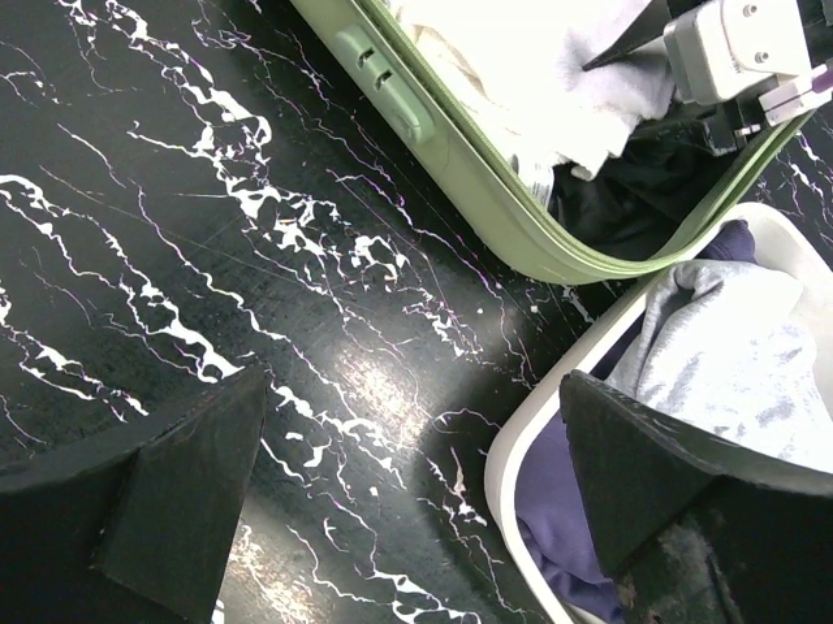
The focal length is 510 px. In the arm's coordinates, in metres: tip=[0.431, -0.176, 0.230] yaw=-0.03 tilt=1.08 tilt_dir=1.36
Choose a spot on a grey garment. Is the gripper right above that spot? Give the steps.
Grey garment: at (721, 360)
Spot straight below the gripper: (315, 397)
Gap right in the image ≈ 0.265 m
Gap up in the image ≈ 0.028 m
Image right, in the arm's axes = (cos(yaw), sin(yaw)) = (cos(-0.03), sin(-0.03)) = (1.000, -0.030)
Image up, in the arm's axes = (-sin(yaw), cos(yaw)) = (0.030, 1.000)
Move = gap right × image right + gap up × image up = 0.265 × (1.000, -0.030) + 0.028 × (0.030, 1.000) = (0.266, 0.020) m
Target = tip + move = (0.431, -0.176) + (0.266, 0.020) = (0.697, -0.156) m
Length of the move = √(0.266² + 0.020²) = 0.267 m
Lined up (within 0.02 m)? 0.267 ≥ 0.02, so no
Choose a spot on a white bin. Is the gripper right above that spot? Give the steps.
White bin: at (782, 250)
Spot straight below the gripper: (315, 397)
Gap right in the image ≈ 0.370 m
Gap up in the image ≈ 0.127 m
Image right, in the arm's axes = (cos(yaw), sin(yaw)) = (cos(-0.03), sin(-0.03)) = (1.000, -0.030)
Image up, in the arm's axes = (-sin(yaw), cos(yaw)) = (0.030, 1.000)
Move = gap right × image right + gap up × image up = 0.370 × (1.000, -0.030) + 0.127 × (0.030, 1.000) = (0.374, 0.116) m
Target = tip + move = (0.431, -0.176) + (0.374, 0.116) = (0.805, -0.060) m
Length of the move = √(0.374² + 0.116²) = 0.392 m
Lined up (within 0.02 m)? 0.392 ≥ 0.02, so no
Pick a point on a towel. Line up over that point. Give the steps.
Towel: at (510, 59)
Spot straight below the gripper: (315, 397)
Gap right in the image ≈ 0.105 m
Gap up in the image ≈ 0.224 m
Image right, in the arm's axes = (cos(yaw), sin(yaw)) = (cos(-0.03), sin(-0.03)) = (1.000, -0.030)
Image up, in the arm's axes = (-sin(yaw), cos(yaw)) = (0.030, 1.000)
Move = gap right × image right + gap up × image up = 0.105 × (1.000, -0.030) + 0.224 × (0.030, 1.000) = (0.112, 0.221) m
Target = tip + move = (0.431, -0.176) + (0.112, 0.221) = (0.543, 0.045) m
Length of the move = √(0.112² + 0.221²) = 0.248 m
Lined up to begin with (within 0.02 m)? 0.248 ≥ 0.02, so no
